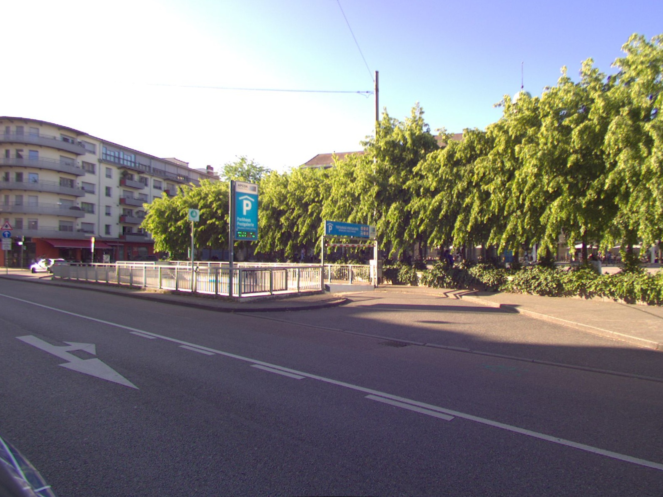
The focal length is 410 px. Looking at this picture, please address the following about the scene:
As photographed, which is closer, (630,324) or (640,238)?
(630,324)

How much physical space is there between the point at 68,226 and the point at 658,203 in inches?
2513

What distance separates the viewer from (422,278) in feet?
62.8

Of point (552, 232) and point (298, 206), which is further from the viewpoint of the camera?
point (298, 206)

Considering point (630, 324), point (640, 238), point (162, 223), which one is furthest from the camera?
point (162, 223)

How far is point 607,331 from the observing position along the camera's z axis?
27.0 feet

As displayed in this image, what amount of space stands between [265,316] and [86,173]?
59614mm

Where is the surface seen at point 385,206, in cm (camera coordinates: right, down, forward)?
(259, -192, 1967)

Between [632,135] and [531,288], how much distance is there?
225 inches

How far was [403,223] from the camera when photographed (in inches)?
768

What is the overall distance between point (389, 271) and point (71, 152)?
5251cm

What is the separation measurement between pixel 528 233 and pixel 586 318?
17.5 feet

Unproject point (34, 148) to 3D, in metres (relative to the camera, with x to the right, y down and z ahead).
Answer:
(-37.51, -12.31, 52.75)

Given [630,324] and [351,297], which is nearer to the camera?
[630,324]

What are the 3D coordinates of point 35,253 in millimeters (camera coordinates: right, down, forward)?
(-37444, 629, 52779)

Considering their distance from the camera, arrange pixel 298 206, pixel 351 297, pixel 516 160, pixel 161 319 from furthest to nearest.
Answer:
pixel 298 206, pixel 351 297, pixel 516 160, pixel 161 319

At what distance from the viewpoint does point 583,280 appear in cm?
1320

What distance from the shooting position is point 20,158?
184ft

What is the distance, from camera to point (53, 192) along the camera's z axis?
53143 mm

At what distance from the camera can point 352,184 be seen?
22.4m

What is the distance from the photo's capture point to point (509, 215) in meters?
14.8

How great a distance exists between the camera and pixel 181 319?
34.4 feet

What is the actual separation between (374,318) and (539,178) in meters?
7.71
